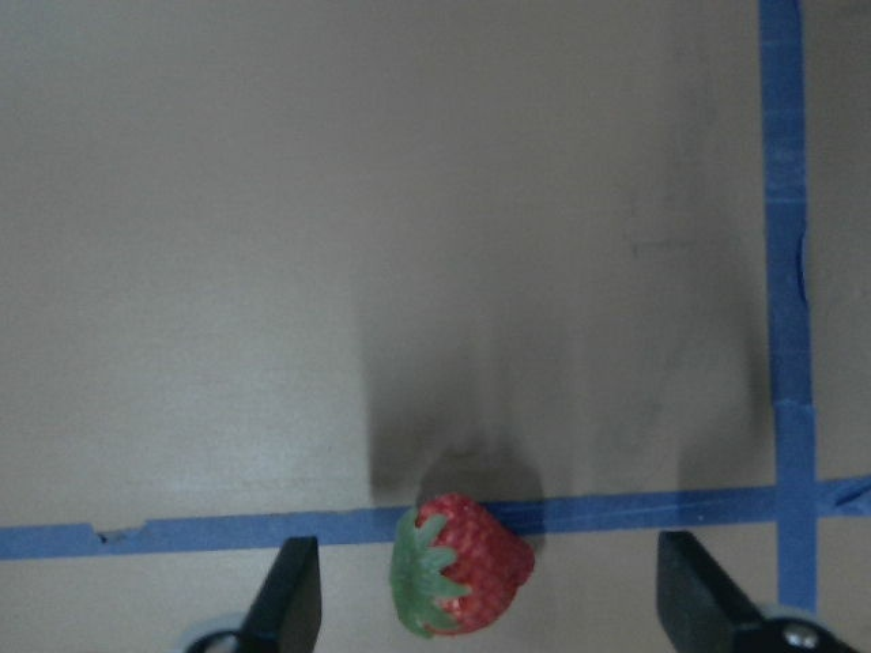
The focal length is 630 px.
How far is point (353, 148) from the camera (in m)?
0.16
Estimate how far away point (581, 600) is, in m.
0.17
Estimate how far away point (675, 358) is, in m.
0.16
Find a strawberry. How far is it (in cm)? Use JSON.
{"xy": [457, 565], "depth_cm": 14.2}
